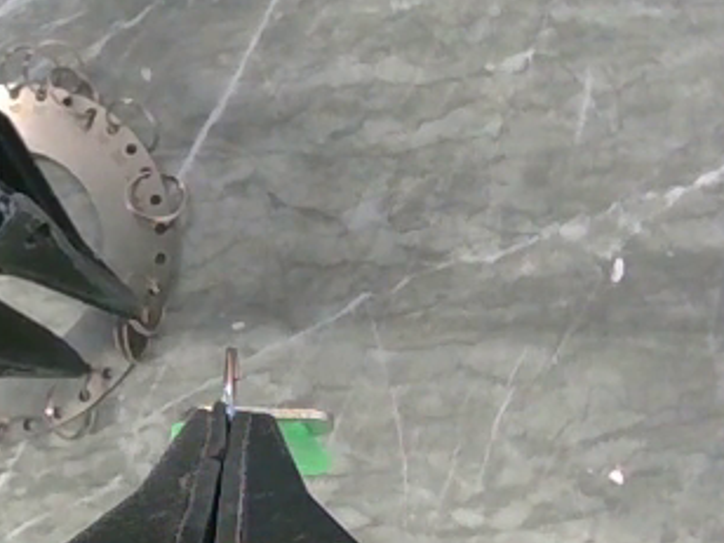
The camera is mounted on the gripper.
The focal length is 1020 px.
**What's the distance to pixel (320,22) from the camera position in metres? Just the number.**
0.388

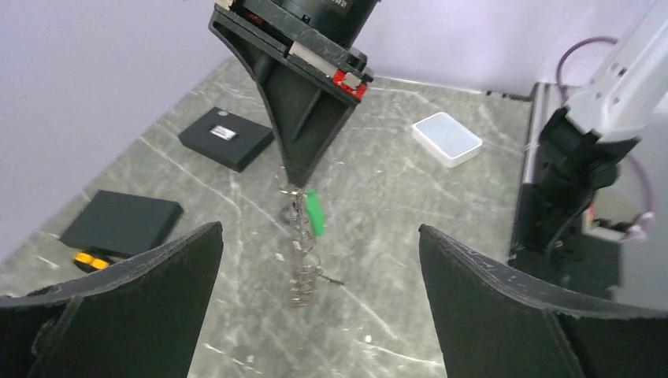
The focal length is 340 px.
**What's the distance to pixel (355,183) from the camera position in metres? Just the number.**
0.557

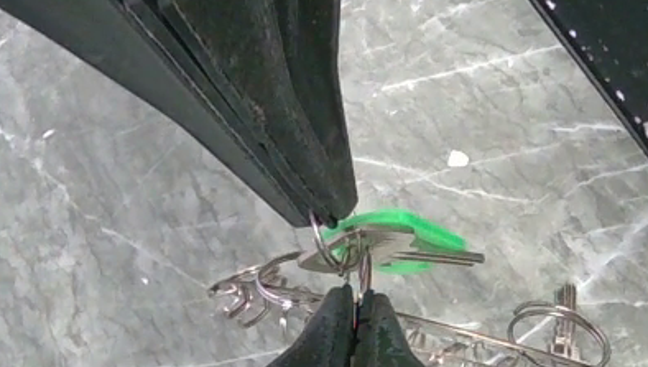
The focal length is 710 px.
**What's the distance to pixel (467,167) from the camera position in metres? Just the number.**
0.340

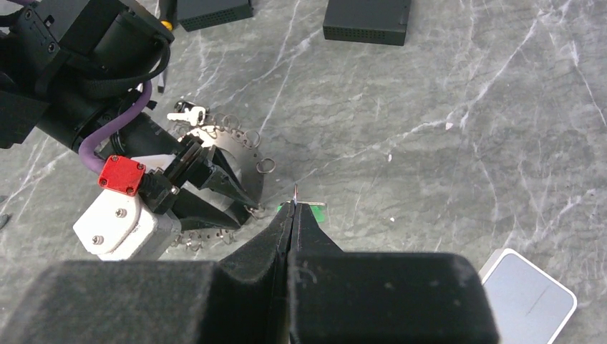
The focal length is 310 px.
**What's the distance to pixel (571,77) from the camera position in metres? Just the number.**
0.338

